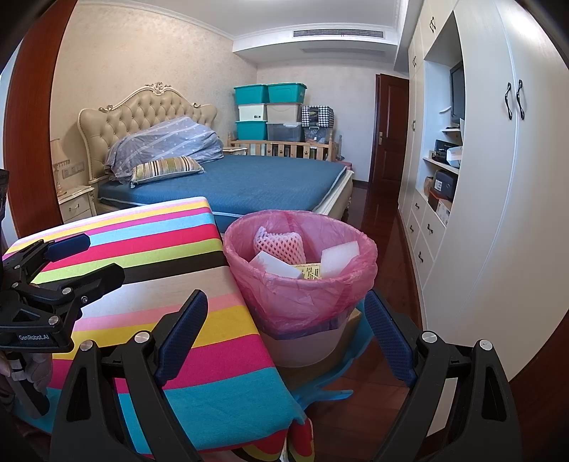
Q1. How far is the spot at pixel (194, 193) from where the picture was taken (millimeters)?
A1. 1066

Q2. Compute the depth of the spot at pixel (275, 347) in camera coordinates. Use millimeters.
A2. 257

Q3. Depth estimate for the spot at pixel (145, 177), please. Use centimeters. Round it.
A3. 127

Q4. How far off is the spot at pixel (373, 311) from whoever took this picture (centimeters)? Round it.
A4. 10

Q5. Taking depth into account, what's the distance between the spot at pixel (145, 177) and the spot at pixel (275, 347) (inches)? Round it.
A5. 59

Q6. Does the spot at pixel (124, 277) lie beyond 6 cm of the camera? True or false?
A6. true

